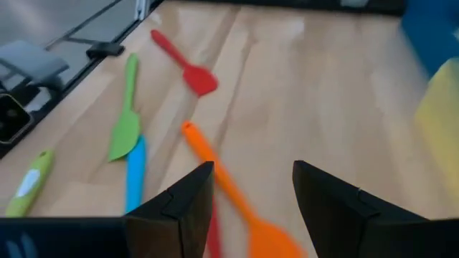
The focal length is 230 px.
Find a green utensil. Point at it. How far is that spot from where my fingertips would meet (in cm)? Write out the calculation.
Where the fingertips would meet: pixel (253, 169), depth ≈ 10.9 cm
Green utensil: pixel (21, 201), depth ≈ 21.2 cm
Ahead = object depth − fingertip depth = 21.2 − 10.9 = 10.3 cm
Right of the fingertips ≈ -20.5 cm
Down from the fingertips ≈ 4.8 cm
Straight-line distance = √(ahead² + right² + down²) = √(10.3² + (-20.5)² + 4.8²) = 23.4 cm
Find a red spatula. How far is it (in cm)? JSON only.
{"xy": [199, 79], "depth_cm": 33.2}
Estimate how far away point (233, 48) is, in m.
0.390
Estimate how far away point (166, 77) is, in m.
0.340
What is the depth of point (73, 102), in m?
0.308
